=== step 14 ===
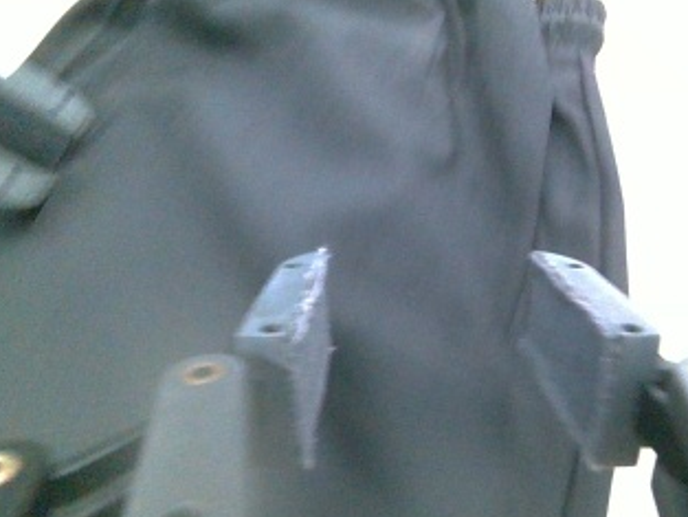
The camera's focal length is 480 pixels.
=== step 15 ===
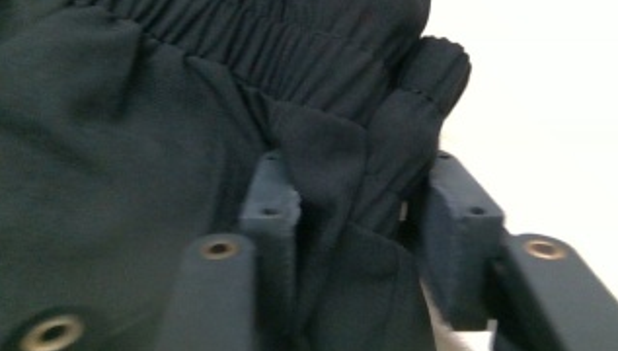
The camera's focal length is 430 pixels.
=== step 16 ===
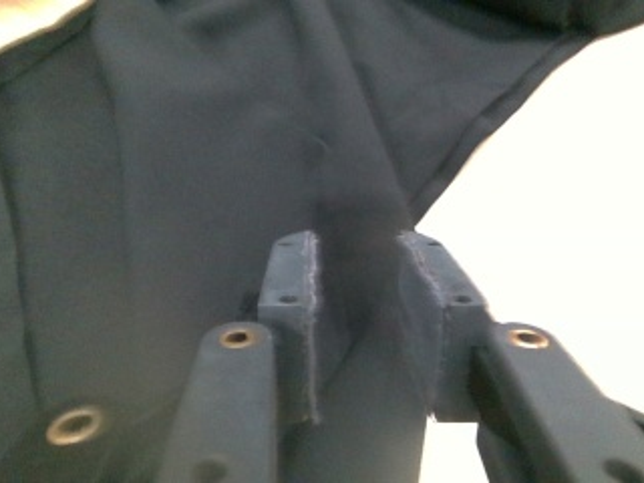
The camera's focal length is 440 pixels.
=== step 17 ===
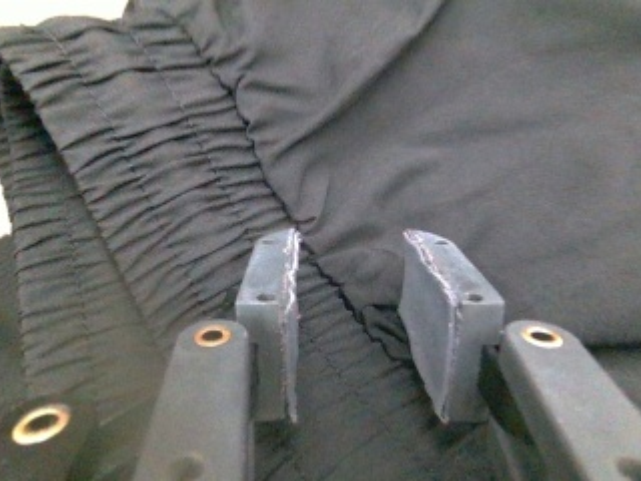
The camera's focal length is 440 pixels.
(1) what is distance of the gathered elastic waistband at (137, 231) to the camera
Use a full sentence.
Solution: Measured from the camera, the gathered elastic waistband at (137, 231) is 133mm away.
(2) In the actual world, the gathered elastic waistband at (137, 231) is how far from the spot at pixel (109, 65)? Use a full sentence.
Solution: Going straight from the gathered elastic waistband at (137, 231) to the spot at pixel (109, 65) covers 75mm.
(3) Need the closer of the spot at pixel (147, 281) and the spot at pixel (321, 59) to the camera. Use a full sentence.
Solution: Checking the spot at pixel (147, 281) against the spot at pixel (321, 59), the one with less depth is the spot at pixel (147, 281).
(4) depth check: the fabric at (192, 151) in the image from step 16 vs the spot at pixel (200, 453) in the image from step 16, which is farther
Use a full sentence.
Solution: In terms of distance to the camera, between the fabric at (192, 151) in the image from step 16 and the spot at pixel (200, 453) in the image from step 16 the larger belongs to the fabric at (192, 151) in the image from step 16.
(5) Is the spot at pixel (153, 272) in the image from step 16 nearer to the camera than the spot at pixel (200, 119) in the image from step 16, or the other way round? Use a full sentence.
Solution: Measured from the camera, the closer of the spot at pixel (200, 119) in the image from step 16 and the spot at pixel (153, 272) in the image from step 16 is the spot at pixel (153, 272) in the image from step 16.
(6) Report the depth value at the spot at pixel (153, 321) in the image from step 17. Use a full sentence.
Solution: The spot at pixel (153, 321) in the image from step 17 has a depth from the camera of 120mm.
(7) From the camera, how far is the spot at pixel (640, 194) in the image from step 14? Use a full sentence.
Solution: The scene depth at the spot at pixel (640, 194) in the image from step 14 is 183mm.
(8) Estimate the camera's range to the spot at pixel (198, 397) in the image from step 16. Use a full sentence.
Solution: Relative to the camera, the spot at pixel (198, 397) in the image from step 16 sits at a depth of 58mm.
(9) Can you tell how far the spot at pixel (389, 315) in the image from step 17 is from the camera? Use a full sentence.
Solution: The picture puts the spot at pixel (389, 315) in the image from step 17 at a depth of 118mm.
